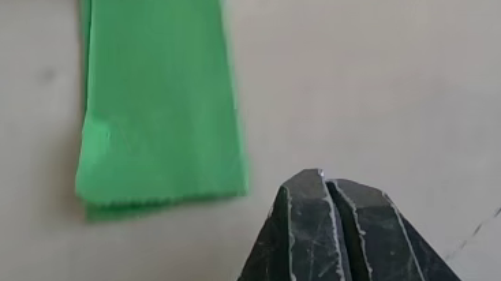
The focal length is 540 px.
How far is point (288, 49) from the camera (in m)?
0.13
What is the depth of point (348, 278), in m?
0.07
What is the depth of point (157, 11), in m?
0.14
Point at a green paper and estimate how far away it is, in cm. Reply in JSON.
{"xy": [163, 145], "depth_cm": 11.9}
